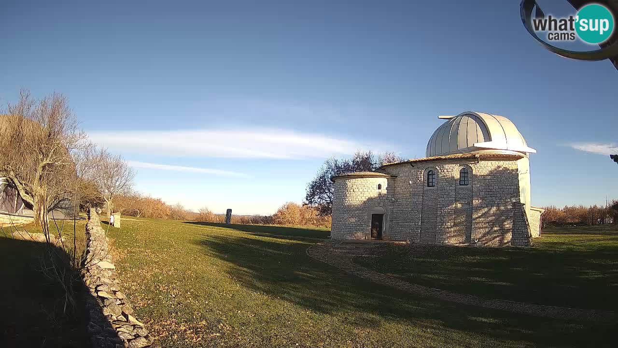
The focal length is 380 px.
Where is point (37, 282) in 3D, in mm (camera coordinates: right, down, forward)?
(-6555, 2604, 9094)

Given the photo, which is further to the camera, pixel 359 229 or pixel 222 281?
pixel 359 229

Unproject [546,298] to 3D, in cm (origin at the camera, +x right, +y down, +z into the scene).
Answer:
(771, 405, 1222)

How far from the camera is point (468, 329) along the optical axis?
29.5 ft

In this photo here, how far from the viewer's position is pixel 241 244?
20.8 m

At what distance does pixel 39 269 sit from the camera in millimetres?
9336

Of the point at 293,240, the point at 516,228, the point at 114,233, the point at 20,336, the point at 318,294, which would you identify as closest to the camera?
the point at 20,336

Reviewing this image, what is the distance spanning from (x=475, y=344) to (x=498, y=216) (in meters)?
16.8

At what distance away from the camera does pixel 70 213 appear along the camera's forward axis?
25.3 metres

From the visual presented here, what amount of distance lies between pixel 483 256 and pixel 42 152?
72.1 feet

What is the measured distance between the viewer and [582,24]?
2.21m

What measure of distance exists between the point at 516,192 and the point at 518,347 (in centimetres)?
1702

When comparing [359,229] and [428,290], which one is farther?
[359,229]

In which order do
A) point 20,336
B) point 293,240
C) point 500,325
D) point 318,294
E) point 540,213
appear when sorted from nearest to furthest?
point 20,336, point 500,325, point 318,294, point 293,240, point 540,213

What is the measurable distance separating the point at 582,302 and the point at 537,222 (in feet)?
75.2

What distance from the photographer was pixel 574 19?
2.24 m

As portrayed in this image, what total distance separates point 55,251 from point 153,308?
8.52ft

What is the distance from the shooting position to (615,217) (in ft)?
166

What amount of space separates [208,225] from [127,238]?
1913cm

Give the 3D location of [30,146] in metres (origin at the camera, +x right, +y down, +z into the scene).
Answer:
(-13.07, -1.30, 17.69)

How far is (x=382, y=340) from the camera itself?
793 centimetres

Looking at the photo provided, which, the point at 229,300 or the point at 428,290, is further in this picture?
the point at 428,290

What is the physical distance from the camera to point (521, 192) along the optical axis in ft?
81.3
